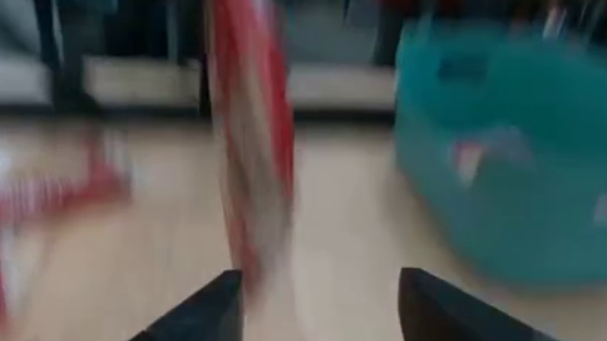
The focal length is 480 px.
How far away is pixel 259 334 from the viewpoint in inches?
12.20

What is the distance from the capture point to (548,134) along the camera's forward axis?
0.533 m

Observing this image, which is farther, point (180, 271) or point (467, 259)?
point (467, 259)

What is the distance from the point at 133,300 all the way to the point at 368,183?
0.256 metres

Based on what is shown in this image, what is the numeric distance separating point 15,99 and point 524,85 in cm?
57.7

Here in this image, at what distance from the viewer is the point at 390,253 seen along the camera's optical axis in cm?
39.4

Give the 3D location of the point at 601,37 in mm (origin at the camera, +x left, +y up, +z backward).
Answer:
(-1935, 855, -3306)

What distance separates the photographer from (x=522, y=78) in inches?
21.44

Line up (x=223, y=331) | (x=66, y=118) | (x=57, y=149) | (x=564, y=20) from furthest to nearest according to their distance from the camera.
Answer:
(x=564, y=20) → (x=66, y=118) → (x=57, y=149) → (x=223, y=331)

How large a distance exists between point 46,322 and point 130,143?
25.4 cm

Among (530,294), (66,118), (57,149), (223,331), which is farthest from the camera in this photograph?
(66,118)

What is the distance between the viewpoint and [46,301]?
1.035ft

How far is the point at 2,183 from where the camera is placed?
1.342 ft

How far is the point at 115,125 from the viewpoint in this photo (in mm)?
538

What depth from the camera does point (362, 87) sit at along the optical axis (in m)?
0.663

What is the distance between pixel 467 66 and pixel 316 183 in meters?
0.215

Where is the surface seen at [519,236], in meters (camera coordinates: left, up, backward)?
(-0.151, -0.047, -0.344)

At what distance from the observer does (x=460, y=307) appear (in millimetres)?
83

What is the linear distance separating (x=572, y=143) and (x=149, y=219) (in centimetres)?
41.8

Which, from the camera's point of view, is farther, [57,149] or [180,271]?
[57,149]

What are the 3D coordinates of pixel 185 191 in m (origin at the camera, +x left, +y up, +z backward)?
(0.112, -0.020, -0.447)

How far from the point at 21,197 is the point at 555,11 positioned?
3.203 m

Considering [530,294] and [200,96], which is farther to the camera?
[200,96]
